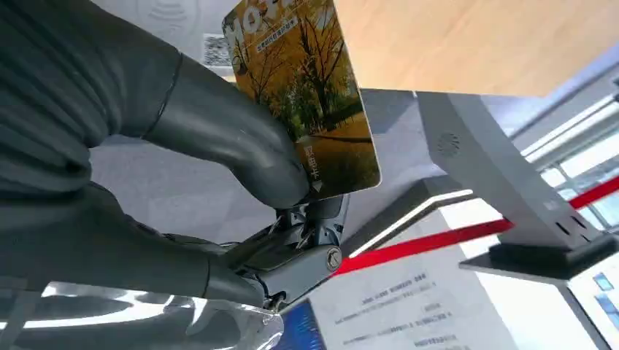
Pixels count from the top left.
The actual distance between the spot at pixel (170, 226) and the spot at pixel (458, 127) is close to 216 centimetres.
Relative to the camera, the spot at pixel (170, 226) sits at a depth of 246 centimetres.
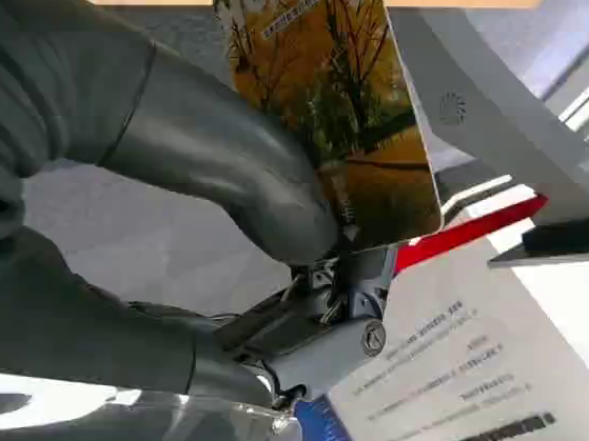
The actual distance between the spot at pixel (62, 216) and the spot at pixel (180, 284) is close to 123 centimetres.
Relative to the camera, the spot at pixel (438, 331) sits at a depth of 437 centimetres.
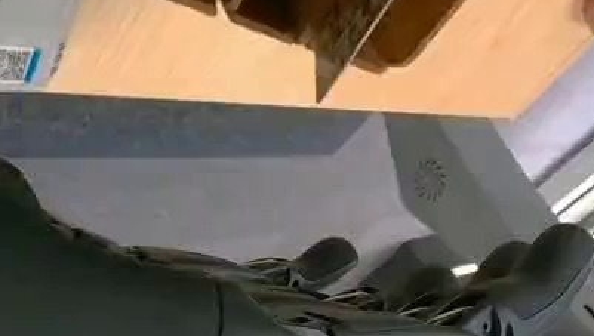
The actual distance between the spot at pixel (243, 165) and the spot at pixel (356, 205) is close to 90 centimetres.
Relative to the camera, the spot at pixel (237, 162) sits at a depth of 229 centimetres.
